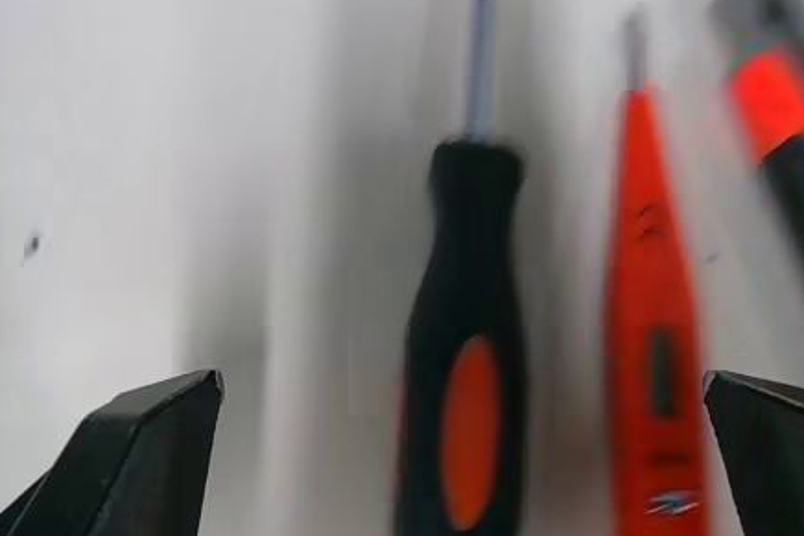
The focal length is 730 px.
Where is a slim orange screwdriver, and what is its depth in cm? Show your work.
Location: (651, 323)
Edge pixels: (604, 323), (697, 318)
Span in pixels = √((697 − 604)² + (323 − 318)²) = 93 px
True span ≈ 1.6 cm
Depth = focal length × true span / span in pixels = 730 × 1.6 / 93 = 12.6 cm
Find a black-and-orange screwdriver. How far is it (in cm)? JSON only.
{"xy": [463, 419], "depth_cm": 12.3}
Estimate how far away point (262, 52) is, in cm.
13.8
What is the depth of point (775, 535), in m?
0.09
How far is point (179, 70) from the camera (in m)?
0.14
